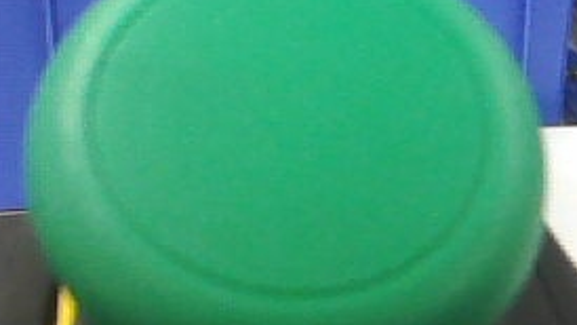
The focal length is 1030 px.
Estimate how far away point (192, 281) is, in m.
0.072
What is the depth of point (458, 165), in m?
0.078
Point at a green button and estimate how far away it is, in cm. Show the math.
Position in the image: (287, 165)
Endpoints: (26, 171), (544, 171)
Size in the image = 544 - 26 = 518 px
True size ≈ 4.0 cm
Depth = focal length × true size / size in the image = 1030 × 4.0 / 518 = 8.0 cm
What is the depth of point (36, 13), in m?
0.609
